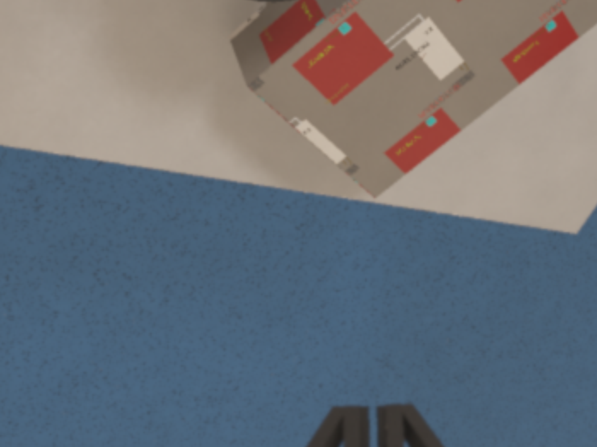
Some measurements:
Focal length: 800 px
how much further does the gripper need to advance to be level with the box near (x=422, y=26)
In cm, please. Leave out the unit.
33.0

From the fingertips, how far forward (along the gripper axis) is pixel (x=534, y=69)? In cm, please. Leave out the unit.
35.7

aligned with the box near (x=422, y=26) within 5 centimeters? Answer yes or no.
no

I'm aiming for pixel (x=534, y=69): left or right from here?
right

